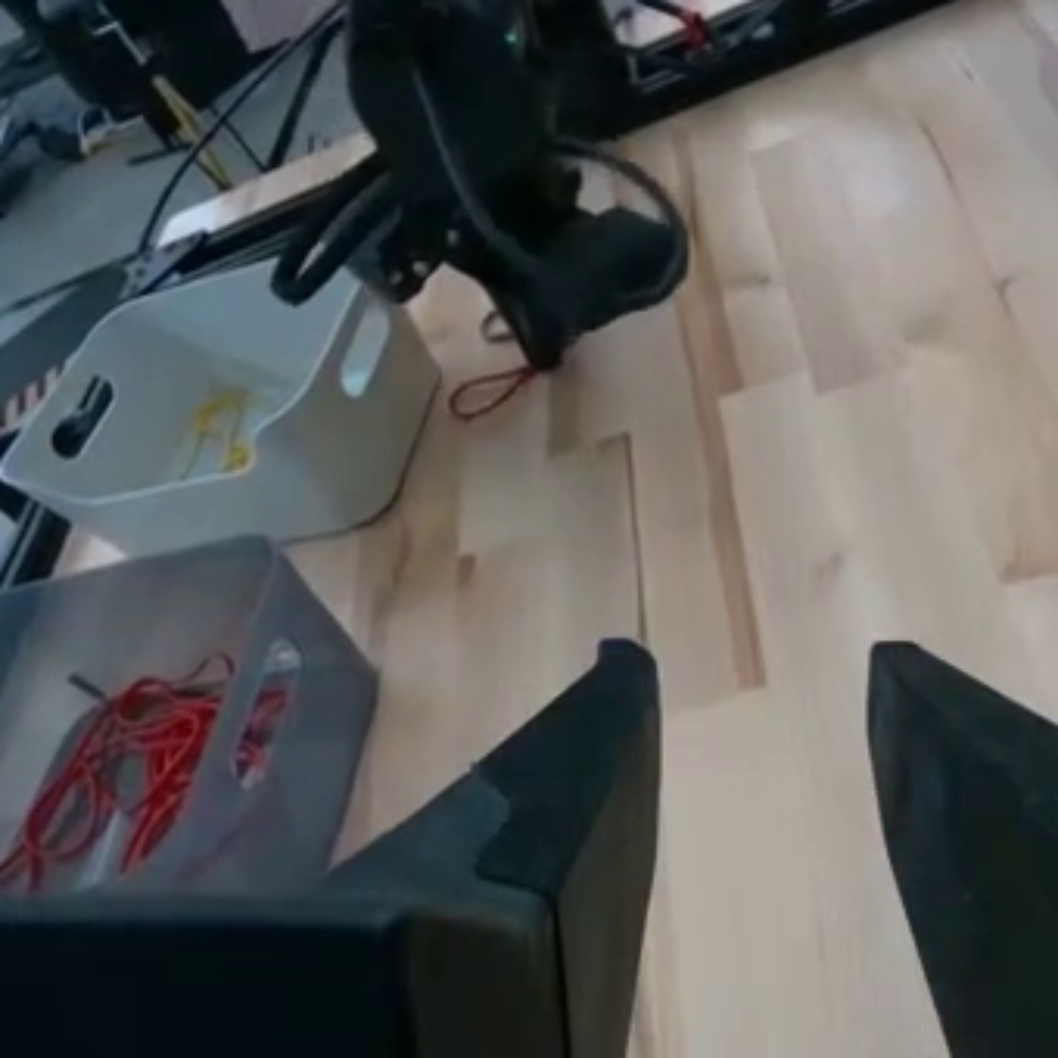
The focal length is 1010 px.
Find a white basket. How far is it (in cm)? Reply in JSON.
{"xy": [269, 446], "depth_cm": 44.9}
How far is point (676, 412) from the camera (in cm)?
47.0
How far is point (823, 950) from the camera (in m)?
0.296
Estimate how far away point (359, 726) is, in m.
0.409
